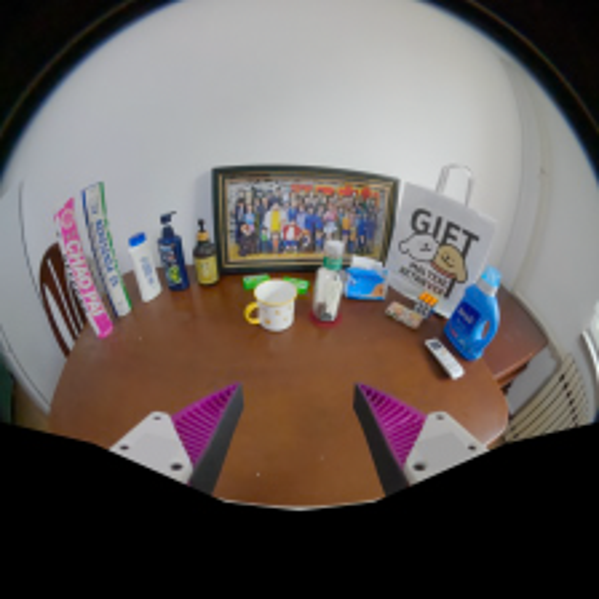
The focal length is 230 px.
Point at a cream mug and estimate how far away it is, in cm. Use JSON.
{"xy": [271, 316], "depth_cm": 51.4}
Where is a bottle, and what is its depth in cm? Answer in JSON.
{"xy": [463, 327], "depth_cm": 49.3}
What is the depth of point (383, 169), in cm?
69.1
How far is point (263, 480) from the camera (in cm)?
27.6
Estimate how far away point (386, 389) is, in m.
0.430
